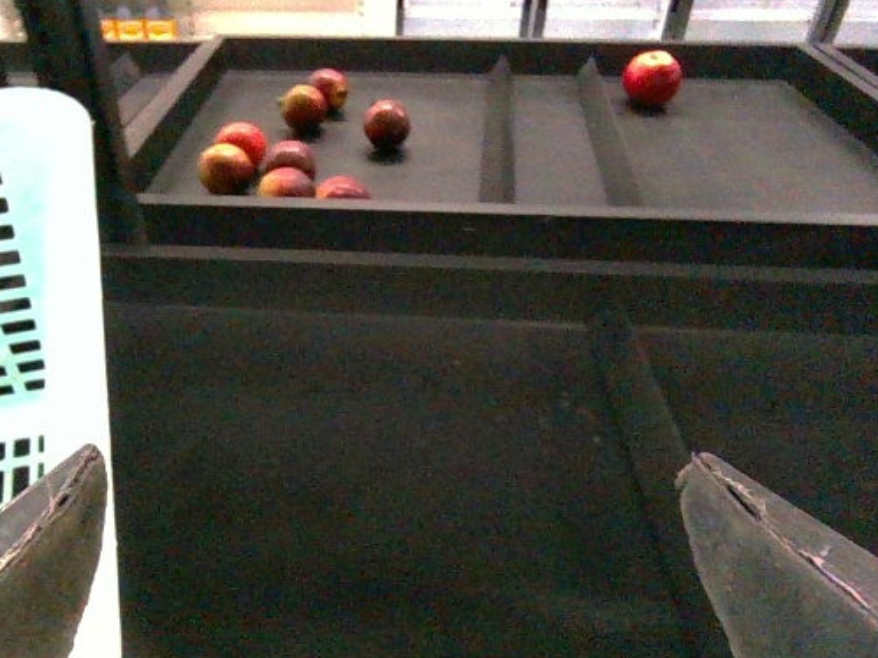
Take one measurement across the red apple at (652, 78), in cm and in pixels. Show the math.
True size: about 8.3 cm
Opposite edges: (652, 51), (652, 106)
Size in the image = 106 - 51 = 55 px
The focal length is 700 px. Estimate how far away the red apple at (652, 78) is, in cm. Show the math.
Distance = focal length * true size / size in the image = 700 * 8.3 / 55 = 105.6 cm
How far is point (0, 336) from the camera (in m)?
0.37
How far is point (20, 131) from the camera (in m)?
0.31
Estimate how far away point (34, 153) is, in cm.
31.7
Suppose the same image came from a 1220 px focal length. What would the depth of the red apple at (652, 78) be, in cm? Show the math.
Distance = focal length * true size / size in the image = 1220 * 8.3 / 55 = 184.1 cm
